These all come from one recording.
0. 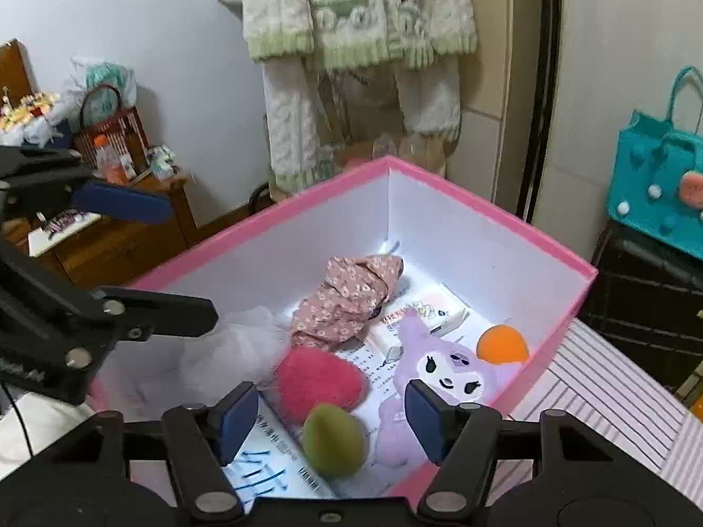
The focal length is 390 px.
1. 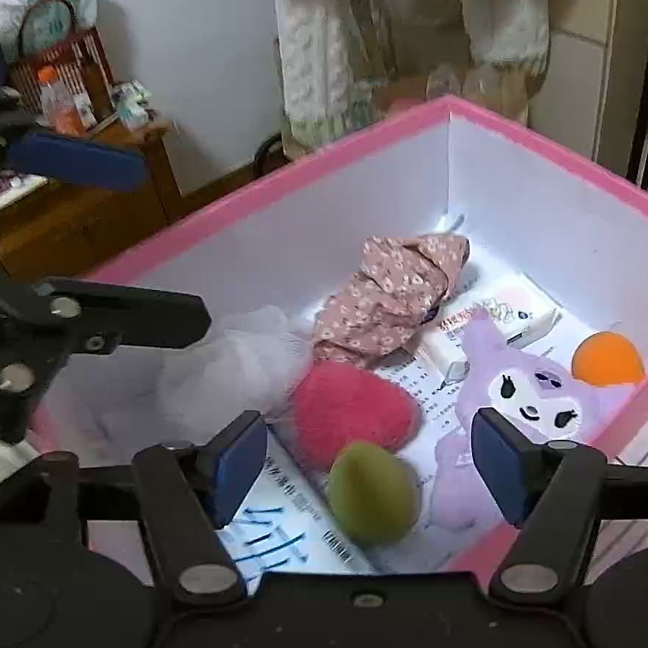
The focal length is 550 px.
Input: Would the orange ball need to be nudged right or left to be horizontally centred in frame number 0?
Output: left
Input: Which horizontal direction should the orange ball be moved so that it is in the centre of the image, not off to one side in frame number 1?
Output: left
